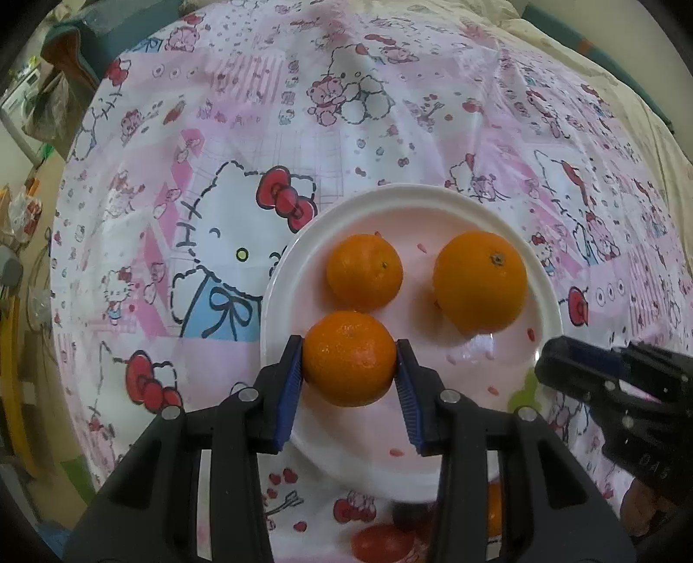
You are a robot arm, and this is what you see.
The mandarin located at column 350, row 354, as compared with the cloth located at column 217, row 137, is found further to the right in the image.
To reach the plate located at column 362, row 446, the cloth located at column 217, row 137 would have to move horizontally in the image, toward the right.
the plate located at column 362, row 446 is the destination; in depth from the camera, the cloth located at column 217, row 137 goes closer
